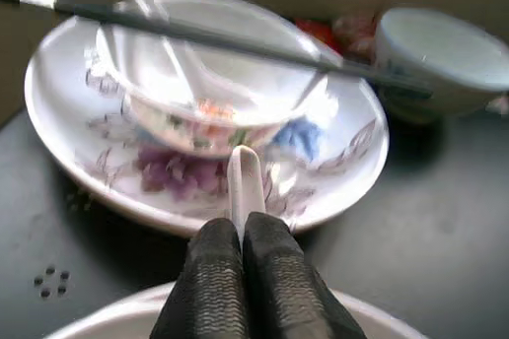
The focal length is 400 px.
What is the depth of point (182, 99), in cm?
24.6
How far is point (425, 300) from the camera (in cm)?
21.0
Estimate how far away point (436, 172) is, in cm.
28.3
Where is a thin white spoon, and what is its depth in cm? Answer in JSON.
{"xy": [245, 175], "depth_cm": 12.1}
